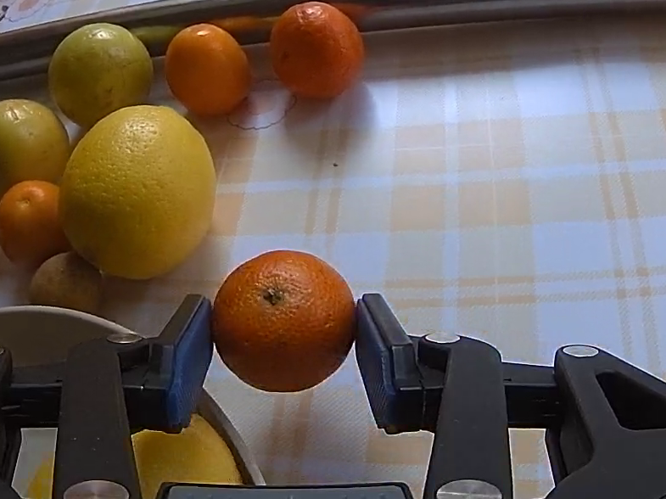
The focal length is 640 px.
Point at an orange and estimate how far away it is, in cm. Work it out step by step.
Pixel: (284, 321)
Edges: (283, 250), (283, 392)
Size in the image = 392 − 250 = 142 px
Physical size ≈ 3.0 cm
Distance = focal length × physical size ÷ size in the image = 640 × 3.0 ÷ 142 = 13.5 cm
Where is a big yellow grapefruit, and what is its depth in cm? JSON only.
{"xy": [140, 189], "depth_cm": 20.0}
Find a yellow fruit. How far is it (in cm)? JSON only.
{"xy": [187, 456], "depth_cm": 14.1}
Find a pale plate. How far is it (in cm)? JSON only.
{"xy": [0, 329], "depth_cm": 20.2}
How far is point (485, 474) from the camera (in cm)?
6.2
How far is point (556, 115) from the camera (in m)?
0.23
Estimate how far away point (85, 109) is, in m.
0.27
